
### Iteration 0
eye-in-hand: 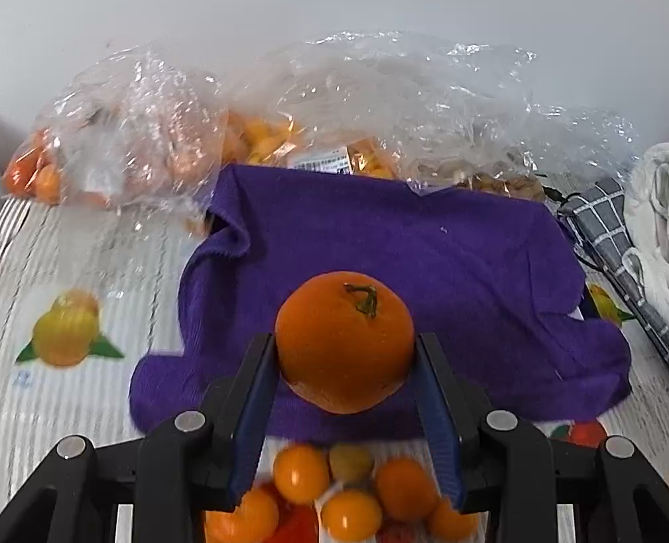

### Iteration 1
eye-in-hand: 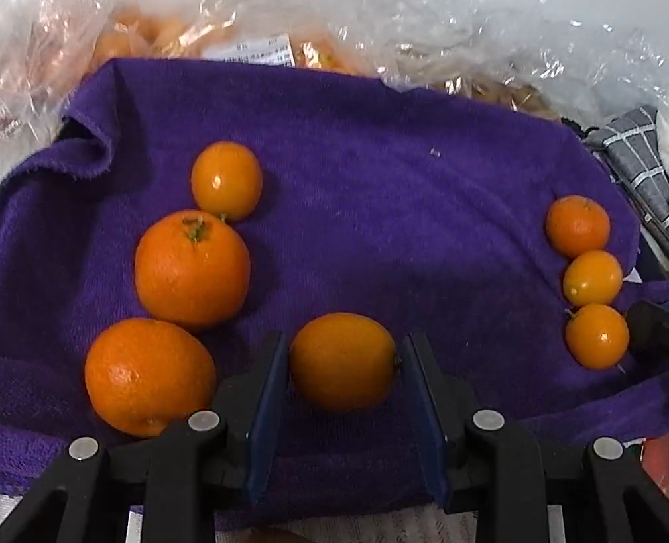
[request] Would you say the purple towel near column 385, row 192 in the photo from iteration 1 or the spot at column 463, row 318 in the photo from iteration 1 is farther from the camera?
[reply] the purple towel near column 385, row 192 in the photo from iteration 1
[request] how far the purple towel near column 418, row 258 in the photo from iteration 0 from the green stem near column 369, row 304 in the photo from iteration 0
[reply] 25 centimeters
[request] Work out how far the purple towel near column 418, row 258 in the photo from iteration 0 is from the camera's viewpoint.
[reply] 35 centimeters
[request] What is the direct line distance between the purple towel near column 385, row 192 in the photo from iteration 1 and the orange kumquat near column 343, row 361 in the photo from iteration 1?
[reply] 12 centimeters
